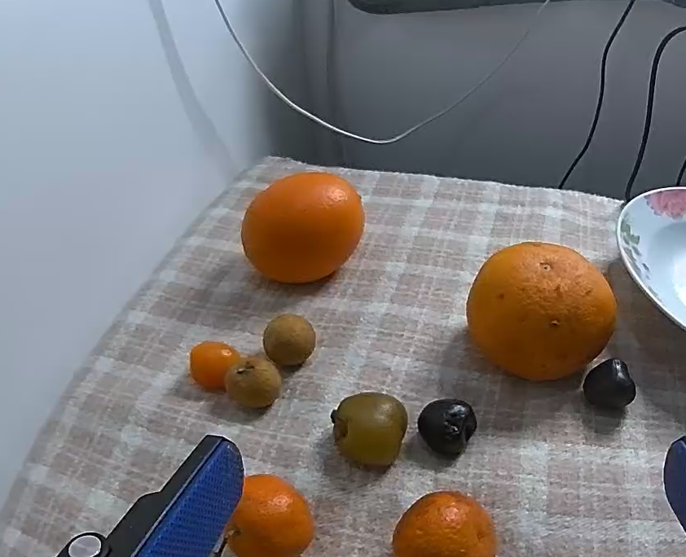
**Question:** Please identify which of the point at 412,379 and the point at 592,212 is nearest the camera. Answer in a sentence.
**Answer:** Measured from the camera, the closer of the point at 412,379 and the point at 592,212 is the point at 412,379.

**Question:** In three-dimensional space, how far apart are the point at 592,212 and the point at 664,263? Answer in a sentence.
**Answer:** The distance separating the point at 592,212 and the point at 664,263 is roughly 82 mm.

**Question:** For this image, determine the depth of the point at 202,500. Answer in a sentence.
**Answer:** The estimated depth of the point at 202,500 from the camera is 92 mm.

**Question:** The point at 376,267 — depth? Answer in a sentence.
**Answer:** The z-distance from the camera to the point at 376,267 is 318 mm.

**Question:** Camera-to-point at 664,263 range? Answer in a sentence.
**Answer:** The z-distance from the camera to the point at 664,263 is 271 mm.

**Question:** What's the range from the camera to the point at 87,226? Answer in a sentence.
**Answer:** The distance between the lens and the point at 87,226 is 278 mm.

